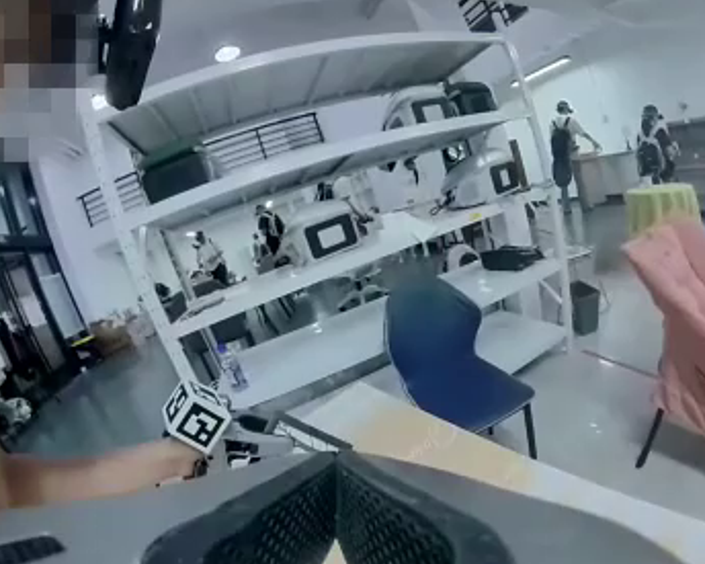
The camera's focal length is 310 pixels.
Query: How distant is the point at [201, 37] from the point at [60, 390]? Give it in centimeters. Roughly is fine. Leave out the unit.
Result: 687
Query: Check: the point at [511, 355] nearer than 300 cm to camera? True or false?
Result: true
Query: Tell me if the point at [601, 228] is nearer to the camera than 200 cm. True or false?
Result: false
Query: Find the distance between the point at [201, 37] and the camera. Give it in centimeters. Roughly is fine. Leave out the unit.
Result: 476
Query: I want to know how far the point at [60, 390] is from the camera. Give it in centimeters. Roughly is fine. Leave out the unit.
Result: 368
